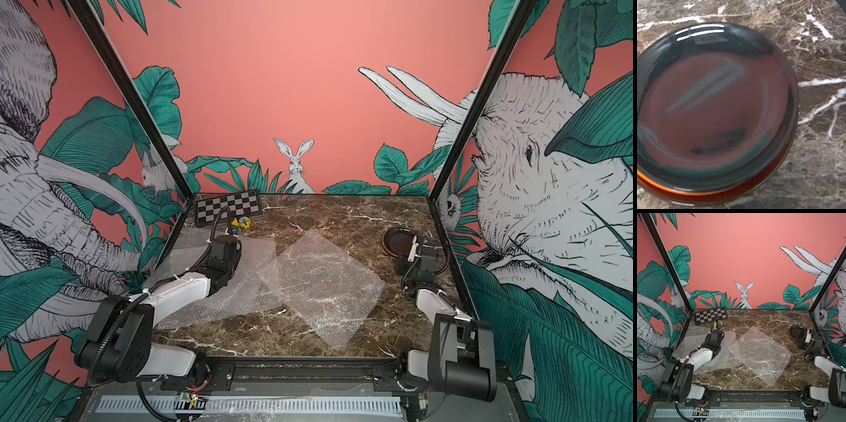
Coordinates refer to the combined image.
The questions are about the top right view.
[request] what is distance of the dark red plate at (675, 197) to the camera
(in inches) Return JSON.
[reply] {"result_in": 5.9}
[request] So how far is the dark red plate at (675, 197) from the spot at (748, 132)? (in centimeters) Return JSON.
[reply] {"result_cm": 6.9}
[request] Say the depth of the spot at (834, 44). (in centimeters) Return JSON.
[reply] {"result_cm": 25.5}
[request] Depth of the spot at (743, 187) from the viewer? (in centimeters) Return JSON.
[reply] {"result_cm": 15.5}
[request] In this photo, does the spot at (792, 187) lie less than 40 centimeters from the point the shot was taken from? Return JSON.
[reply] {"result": true}
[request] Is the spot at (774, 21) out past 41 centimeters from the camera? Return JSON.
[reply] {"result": false}
